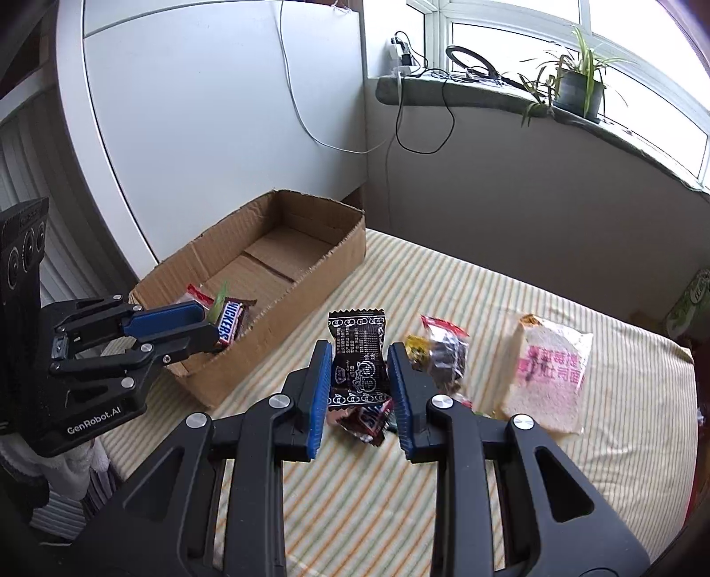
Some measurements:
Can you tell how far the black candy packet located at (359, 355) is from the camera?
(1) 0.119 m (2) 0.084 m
1

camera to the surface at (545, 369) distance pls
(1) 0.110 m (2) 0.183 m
2

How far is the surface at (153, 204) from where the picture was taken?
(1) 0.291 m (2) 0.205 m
1

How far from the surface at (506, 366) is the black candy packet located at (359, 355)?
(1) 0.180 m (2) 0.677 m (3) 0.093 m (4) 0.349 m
1

